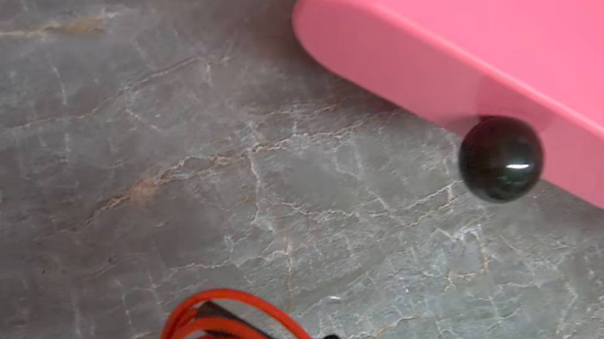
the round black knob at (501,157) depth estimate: 148 millimeters
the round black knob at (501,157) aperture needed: 28 millimeters
